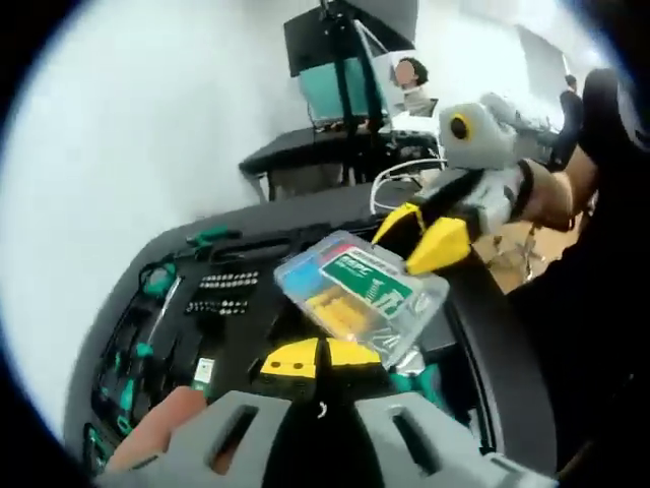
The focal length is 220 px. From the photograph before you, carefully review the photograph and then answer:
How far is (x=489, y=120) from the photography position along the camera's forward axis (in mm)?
122

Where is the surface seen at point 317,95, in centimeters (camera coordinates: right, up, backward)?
(-5.1, 62.2, -74.5)

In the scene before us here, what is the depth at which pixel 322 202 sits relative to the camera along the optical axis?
38.1cm

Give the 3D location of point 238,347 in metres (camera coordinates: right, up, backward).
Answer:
(-0.070, -0.079, -0.141)

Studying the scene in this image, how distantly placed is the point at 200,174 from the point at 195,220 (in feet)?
0.631

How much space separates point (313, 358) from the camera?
3.24 inches

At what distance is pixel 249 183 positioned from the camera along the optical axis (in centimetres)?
111.8

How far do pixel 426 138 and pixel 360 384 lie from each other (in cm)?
39.7

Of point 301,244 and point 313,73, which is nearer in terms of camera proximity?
point 301,244

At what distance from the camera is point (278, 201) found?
0.432 metres

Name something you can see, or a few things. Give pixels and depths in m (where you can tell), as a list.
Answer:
- clear plastic parts box (358, 295)
- open black toolbox (168, 305): 0.189 m

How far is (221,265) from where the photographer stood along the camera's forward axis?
229 mm

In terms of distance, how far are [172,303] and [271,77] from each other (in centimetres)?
192.6

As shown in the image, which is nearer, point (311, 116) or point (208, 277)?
point (208, 277)

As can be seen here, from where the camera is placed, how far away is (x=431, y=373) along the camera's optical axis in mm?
99

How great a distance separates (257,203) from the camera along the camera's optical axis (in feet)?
3.910

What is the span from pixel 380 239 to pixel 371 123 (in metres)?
0.485

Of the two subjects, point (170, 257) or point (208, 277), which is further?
point (170, 257)
